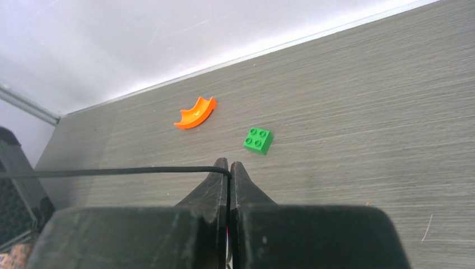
**Question:** What's the distance to the small green brick from the camera position? Answer in cm. No need to be exact. Format: JSON
**Answer:** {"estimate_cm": 35}

**Question:** Quick check: width of the small green brick? Answer in cm. No need to be exact. Format: JSON
**Answer:** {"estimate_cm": 4}

